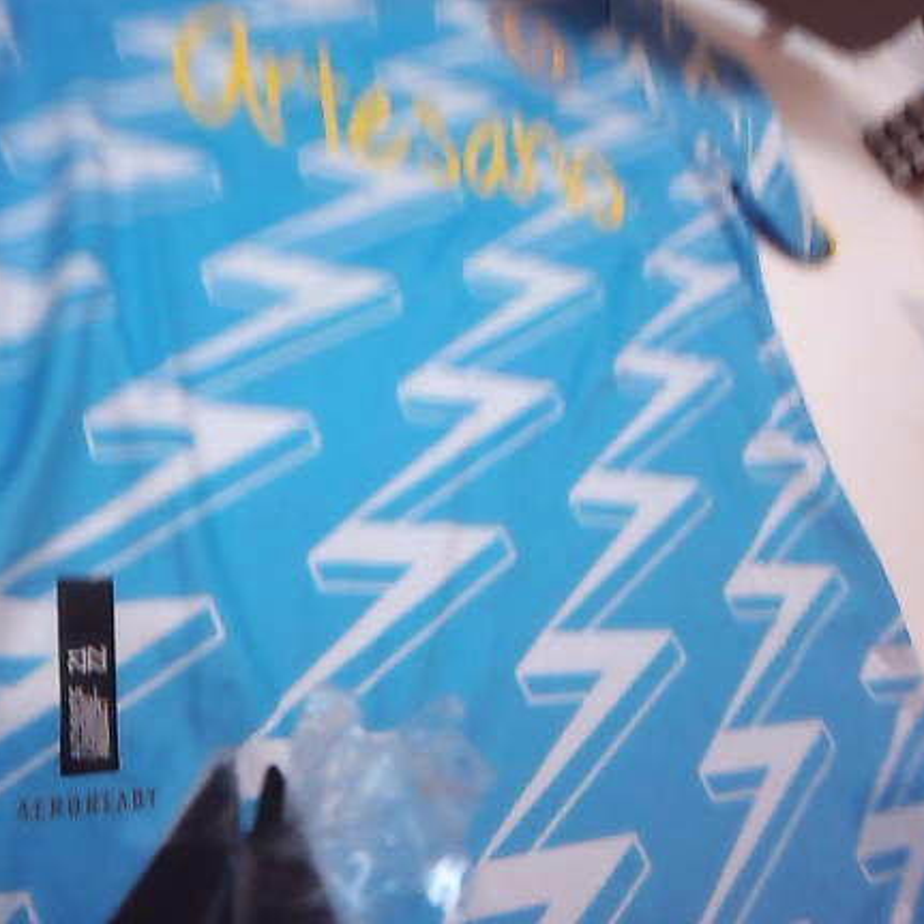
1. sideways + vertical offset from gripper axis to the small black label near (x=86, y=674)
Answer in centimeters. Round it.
6 centimeters left, 12 centimeters down
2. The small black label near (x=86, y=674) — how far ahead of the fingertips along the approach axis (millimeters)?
About 139 millimeters
